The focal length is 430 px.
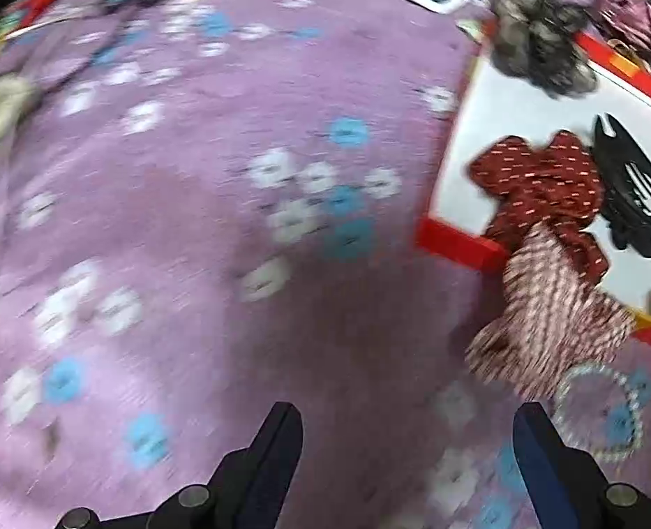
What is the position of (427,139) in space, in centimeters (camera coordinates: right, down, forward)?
(5.9, -7.7, 24.8)

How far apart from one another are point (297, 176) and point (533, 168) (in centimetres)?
12.4

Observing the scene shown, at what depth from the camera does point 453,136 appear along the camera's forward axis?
241 millimetres

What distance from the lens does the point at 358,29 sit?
29.7 cm

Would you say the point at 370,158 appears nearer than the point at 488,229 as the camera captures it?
No

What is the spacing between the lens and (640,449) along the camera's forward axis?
16.5cm

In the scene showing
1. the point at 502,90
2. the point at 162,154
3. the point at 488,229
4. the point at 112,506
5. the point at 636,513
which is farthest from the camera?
the point at 502,90

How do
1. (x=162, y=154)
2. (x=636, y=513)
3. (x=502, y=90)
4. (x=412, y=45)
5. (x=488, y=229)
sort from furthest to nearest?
(x=412, y=45) → (x=502, y=90) → (x=162, y=154) → (x=488, y=229) → (x=636, y=513)

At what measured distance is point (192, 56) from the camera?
0.271 metres

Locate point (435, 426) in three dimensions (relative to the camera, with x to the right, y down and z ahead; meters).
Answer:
(0.046, 0.070, 0.172)

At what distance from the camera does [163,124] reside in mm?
240

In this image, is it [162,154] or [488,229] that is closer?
[488,229]

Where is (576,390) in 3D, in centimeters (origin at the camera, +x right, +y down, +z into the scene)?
(12.4, 6.3, 18.1)

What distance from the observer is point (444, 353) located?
0.187m

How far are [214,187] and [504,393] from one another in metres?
0.178

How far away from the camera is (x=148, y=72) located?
26.2cm

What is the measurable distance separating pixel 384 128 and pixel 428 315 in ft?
0.393

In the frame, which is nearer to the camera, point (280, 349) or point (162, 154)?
point (280, 349)

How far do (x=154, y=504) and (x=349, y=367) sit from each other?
0.347 feet

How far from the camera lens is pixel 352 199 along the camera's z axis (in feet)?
0.732

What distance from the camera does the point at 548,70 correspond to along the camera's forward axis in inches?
9.85

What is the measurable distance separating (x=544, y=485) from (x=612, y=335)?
0.404 ft

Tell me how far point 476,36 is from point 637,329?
265mm
